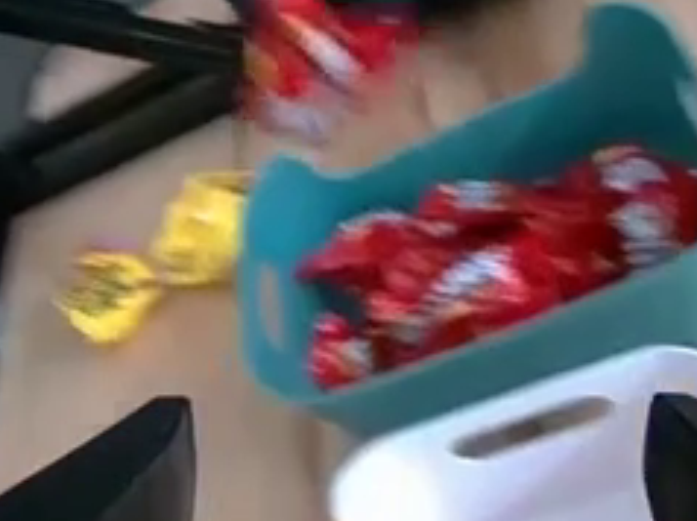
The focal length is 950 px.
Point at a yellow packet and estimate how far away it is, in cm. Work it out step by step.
Position in the image: (112, 291)
Edges: (80, 332), (134, 256)
Size in pixels = √((134 - 80)² + (332 - 256)²) = 93 px
Real size ≈ 5.5 cm
Distance from the camera = focal length × real size / size in pixels = 950 × 5.5 / 93 = 56.2 cm
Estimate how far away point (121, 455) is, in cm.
8.8
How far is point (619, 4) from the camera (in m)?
0.401
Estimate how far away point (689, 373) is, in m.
0.300
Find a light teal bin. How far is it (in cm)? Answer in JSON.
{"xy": [634, 95], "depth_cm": 42.4}
